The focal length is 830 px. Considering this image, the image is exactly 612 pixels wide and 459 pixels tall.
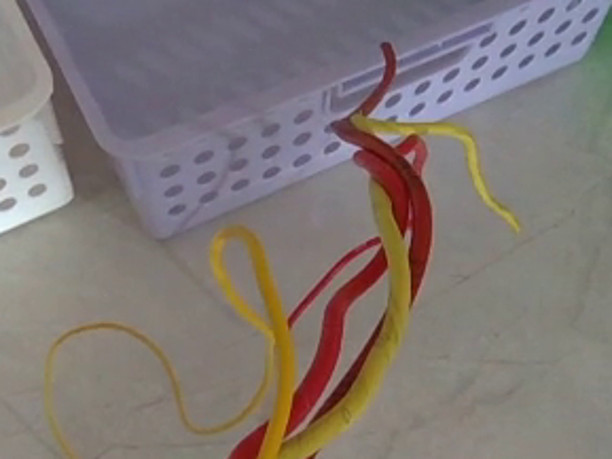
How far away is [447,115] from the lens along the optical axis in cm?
40.8

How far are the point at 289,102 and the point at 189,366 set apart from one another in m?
0.116

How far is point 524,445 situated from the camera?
1.080ft

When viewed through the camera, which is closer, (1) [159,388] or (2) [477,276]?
(1) [159,388]

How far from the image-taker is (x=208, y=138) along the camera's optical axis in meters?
0.322

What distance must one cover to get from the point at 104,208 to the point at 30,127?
76 mm

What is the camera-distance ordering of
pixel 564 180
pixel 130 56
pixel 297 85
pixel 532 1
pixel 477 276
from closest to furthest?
pixel 297 85 → pixel 532 1 → pixel 477 276 → pixel 564 180 → pixel 130 56

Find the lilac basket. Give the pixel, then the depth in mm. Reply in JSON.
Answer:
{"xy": [505, 22], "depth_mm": 350}

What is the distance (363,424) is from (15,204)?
174 millimetres

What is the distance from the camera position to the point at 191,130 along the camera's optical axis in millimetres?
307

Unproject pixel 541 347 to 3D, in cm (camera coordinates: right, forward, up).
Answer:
(9.7, 35.1, -5.0)

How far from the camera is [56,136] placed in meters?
0.328

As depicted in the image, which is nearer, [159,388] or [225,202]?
[159,388]

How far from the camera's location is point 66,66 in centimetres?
32.1

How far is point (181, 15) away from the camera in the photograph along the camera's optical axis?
444mm

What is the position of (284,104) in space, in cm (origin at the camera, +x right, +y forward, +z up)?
(-0.8, 31.5, 4.6)

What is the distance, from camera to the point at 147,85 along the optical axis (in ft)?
1.372

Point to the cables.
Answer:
(318,345)

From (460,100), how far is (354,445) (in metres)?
0.171
